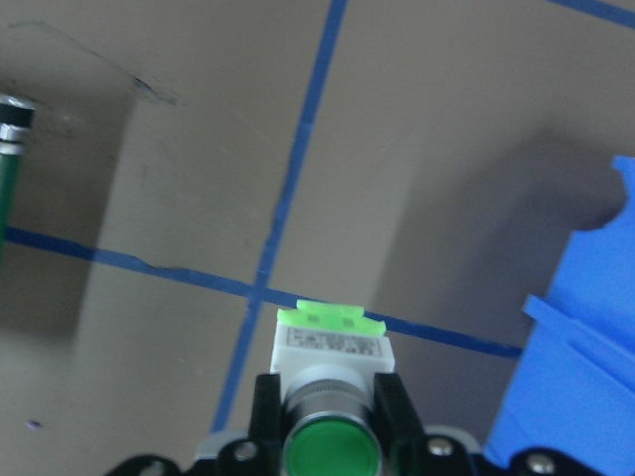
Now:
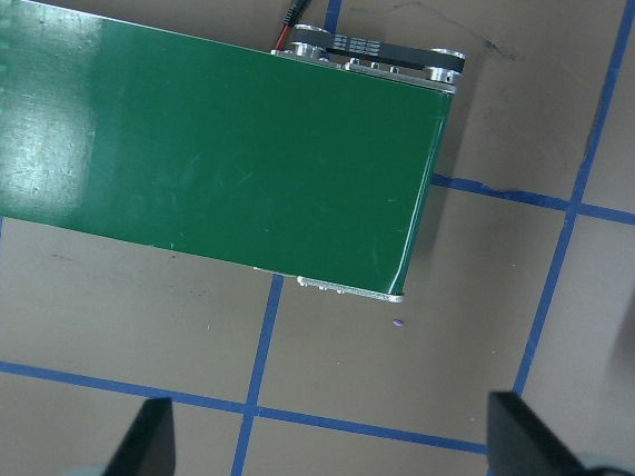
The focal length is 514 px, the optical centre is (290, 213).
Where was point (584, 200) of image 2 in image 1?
[271, 285]
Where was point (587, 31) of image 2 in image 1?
[268, 75]
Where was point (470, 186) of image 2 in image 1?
[122, 260]
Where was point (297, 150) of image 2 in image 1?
out of view
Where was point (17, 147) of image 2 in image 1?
out of view
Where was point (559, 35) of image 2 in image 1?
[231, 77]
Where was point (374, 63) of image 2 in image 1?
out of view
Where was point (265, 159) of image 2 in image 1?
out of view
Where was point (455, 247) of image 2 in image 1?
[105, 335]
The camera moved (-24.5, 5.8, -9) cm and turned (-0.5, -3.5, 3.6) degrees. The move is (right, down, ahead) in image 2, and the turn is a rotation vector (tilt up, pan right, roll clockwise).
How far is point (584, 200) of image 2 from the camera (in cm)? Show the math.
In image 1: (271, 285)
Lens distortion: small
Without the rotation = (271, 285) rotated by (0.5, 3.5, -3.6) degrees = (307, 280)
Parallax in x = 307 − 584 = -277 px
Pixels from centre = 307 − 290 = 17 px
Depth = (focal length × move right − pixels from centre × move ahead) / parallax = (514 × (-24.5) − 17 × (-9)) / (-277) = (-12593 − (-153)) / (-277) = -12440 / (-277) = 44.9 cm
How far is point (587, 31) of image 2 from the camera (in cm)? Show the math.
In image 1: (268, 75)
Lens distortion: small
Without the rotation = (268, 75) rotated by (0.5, 3.5, -3.6) degrees = (291, 71)
Parallax in x = 291 − 587 = -296 px
Pixels from centre = 291 − 290 = 1 px
Depth = (focal length × move right − pixels from centre × move ahead) / parallax = (514 × (-24.5) − 1 × (-9)) / (-296) = (-12593 − (-9)) / (-296) = -12584 / (-296) = 42.5 cm
